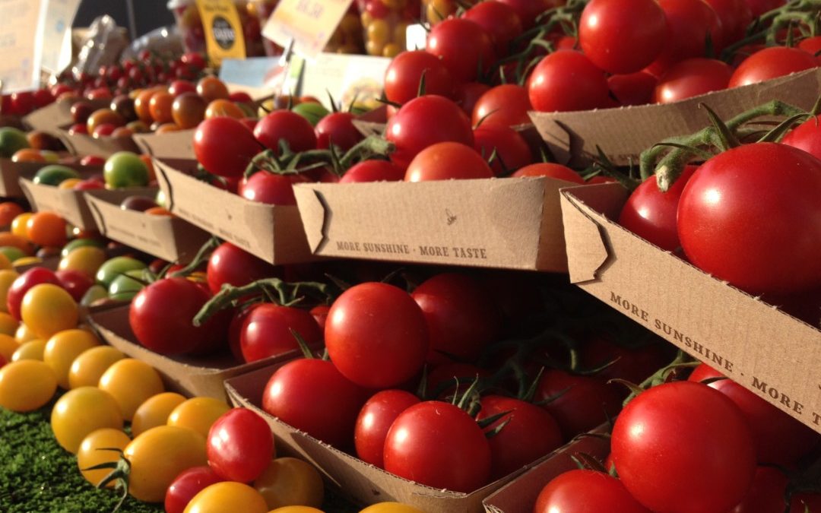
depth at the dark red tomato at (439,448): 52.7 cm
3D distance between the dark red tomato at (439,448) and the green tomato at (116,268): 44.8 cm
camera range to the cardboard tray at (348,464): 55.9 cm
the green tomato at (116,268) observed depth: 90.0 cm
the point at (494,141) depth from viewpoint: 66.0 cm
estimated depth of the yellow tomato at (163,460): 59.7 cm
